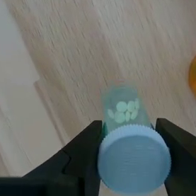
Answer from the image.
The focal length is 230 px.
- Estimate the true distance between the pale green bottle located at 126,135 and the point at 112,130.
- 12 mm.
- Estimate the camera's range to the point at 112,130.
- 87 mm.
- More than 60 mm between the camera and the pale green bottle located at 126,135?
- Yes.
